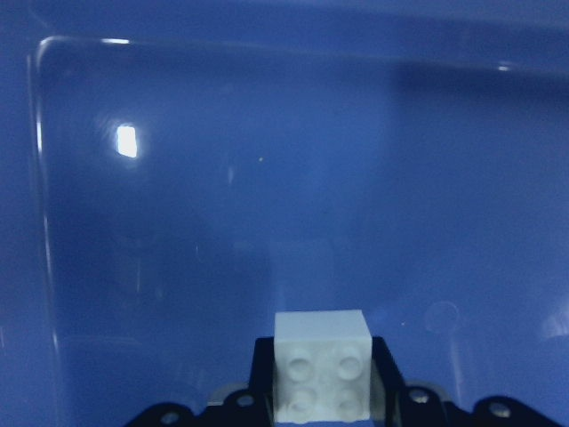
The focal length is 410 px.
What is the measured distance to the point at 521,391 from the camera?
20.3cm

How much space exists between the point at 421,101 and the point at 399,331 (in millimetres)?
101

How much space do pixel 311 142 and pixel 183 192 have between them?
0.181 ft

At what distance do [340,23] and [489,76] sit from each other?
0.223 ft

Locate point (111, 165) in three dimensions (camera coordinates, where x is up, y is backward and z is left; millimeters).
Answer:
(20, -161, 68)

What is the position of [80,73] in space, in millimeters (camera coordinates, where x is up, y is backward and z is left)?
(52, -152, 76)

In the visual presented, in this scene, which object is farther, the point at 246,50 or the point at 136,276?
the point at 136,276

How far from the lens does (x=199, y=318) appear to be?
181 mm

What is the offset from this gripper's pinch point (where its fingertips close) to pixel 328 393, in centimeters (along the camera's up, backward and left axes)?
(0.1, 3.0, -0.1)

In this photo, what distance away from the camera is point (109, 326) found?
0.179 meters

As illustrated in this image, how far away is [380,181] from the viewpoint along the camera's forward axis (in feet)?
0.557

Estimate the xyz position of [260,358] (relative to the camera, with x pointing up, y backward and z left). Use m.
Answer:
(-0.048, -0.139, 0.009)

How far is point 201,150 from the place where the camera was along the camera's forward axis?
0.162 meters

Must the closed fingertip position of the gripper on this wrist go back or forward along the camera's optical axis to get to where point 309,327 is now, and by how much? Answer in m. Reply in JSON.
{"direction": "back", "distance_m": 0.026}

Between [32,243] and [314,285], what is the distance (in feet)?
0.379

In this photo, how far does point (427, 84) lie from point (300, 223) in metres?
0.074

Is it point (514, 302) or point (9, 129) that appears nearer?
point (9, 129)

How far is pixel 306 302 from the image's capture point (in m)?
0.182

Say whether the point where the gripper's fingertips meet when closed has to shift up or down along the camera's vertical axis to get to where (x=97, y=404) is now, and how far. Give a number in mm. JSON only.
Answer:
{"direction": "down", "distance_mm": 30}

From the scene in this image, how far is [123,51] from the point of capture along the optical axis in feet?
0.495

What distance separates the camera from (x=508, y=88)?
0.535 ft

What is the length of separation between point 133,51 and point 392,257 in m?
0.132

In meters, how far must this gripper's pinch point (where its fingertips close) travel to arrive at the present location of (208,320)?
0.053

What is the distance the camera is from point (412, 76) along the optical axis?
0.160 m
